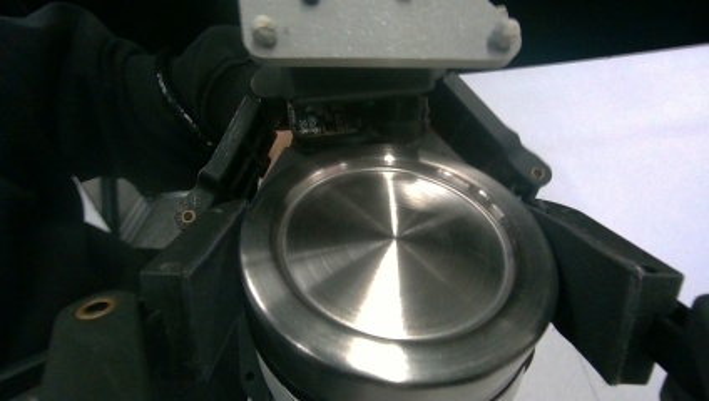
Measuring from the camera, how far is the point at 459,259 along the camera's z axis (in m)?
0.077

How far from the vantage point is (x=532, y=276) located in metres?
0.074

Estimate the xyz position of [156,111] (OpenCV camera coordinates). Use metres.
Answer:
(-0.144, -0.065, 0.264)

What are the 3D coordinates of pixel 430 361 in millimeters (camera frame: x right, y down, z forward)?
(13, 27, 61)

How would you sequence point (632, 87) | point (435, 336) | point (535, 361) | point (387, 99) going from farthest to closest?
1. point (632, 87)
2. point (535, 361)
3. point (387, 99)
4. point (435, 336)

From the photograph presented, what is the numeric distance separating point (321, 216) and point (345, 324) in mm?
26

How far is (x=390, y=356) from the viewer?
62 mm

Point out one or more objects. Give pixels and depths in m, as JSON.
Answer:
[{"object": "lid", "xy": [393, 251], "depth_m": 0.077}]

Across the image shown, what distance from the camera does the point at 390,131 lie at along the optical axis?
0.407 feet

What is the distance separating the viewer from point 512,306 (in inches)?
2.75

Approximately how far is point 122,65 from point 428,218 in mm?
287

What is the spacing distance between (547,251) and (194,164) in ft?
0.897

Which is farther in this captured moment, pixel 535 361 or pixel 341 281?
pixel 535 361

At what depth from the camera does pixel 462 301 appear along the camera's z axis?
0.230 ft

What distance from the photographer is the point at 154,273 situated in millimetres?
61

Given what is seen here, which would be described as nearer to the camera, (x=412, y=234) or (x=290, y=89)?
(x=412, y=234)

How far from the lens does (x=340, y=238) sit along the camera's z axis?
79mm

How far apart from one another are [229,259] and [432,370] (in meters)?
0.047
